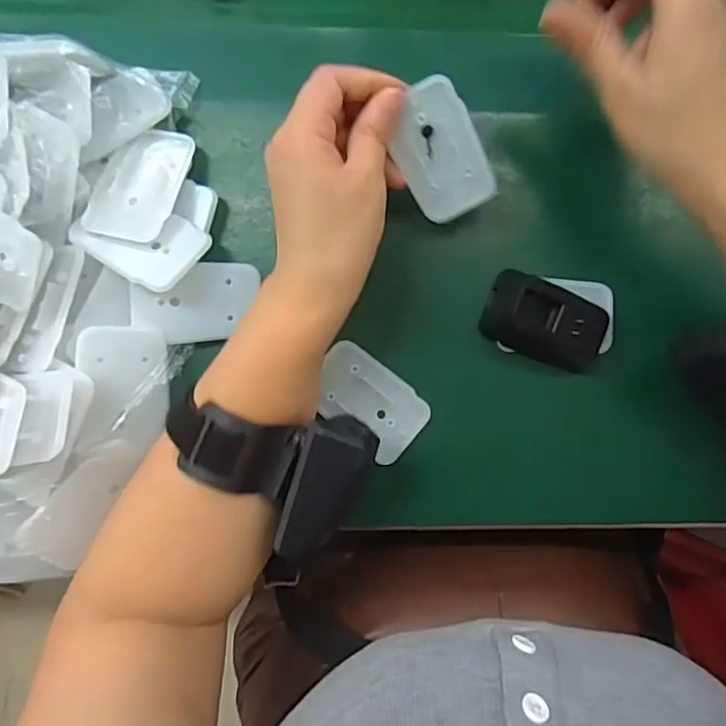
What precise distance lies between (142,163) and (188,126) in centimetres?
3.9

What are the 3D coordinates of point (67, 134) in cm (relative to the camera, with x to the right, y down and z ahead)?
(-14.8, -11.6, 30.1)

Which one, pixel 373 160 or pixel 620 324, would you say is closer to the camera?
pixel 373 160

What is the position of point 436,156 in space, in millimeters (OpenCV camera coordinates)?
(40, -112, 299)

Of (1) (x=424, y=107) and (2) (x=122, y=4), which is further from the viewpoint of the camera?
(2) (x=122, y=4)

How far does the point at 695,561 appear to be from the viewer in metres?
0.740

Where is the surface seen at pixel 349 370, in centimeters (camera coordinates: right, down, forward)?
(-0.7, 0.3, 33.9)

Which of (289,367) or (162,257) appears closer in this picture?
(289,367)

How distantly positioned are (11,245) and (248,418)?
148 mm

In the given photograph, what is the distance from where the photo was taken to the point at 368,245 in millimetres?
279

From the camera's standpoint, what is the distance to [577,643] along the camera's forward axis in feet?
0.879

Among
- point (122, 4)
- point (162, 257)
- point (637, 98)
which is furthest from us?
point (122, 4)

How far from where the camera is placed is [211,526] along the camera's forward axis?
28.9 cm

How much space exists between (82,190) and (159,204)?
4.0 centimetres

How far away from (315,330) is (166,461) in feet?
0.308

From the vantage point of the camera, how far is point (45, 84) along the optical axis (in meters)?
0.310

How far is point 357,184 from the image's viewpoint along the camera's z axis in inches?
10.59

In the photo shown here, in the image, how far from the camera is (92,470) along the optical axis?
32.1 cm

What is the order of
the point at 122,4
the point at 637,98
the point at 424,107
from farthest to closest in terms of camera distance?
the point at 122,4 → the point at 424,107 → the point at 637,98

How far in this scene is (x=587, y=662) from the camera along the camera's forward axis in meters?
0.257

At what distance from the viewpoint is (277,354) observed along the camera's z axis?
0.276 m

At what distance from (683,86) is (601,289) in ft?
0.428

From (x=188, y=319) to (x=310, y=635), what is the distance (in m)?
0.208
